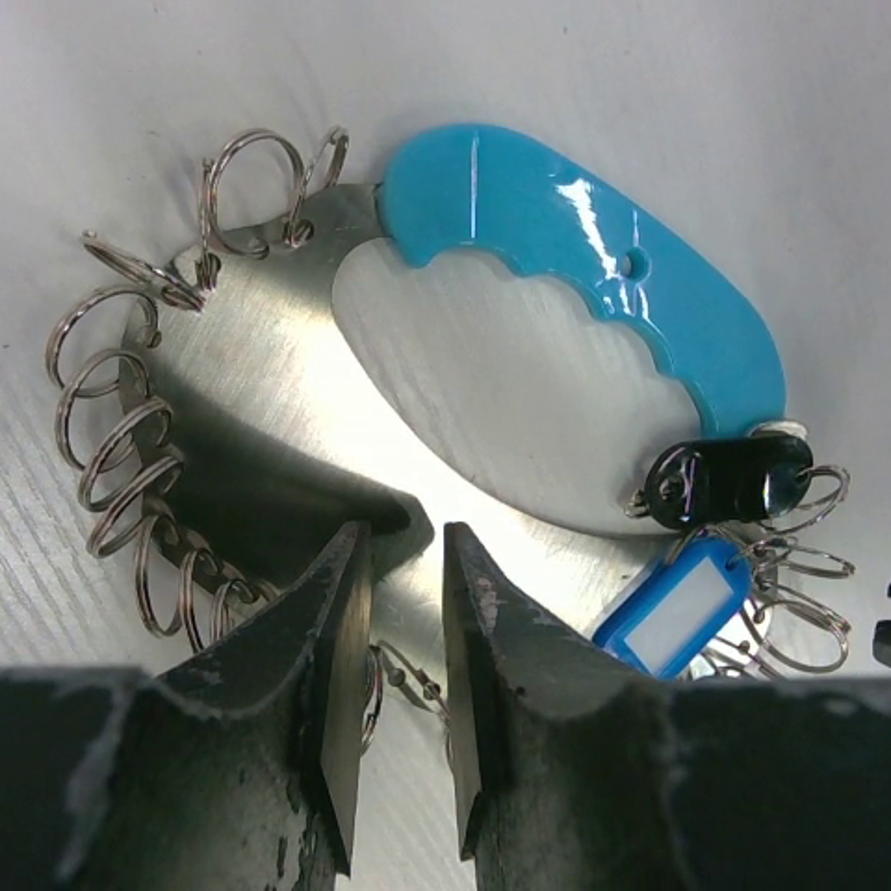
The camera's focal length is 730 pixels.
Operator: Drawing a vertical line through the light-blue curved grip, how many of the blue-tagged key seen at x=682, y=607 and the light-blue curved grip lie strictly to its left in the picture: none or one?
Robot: none
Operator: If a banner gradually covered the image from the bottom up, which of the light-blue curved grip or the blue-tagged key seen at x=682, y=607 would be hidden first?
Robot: the blue-tagged key
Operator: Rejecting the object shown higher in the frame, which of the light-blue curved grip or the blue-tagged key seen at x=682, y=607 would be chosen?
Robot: the blue-tagged key
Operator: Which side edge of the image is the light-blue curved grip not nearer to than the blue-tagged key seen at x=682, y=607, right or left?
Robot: right
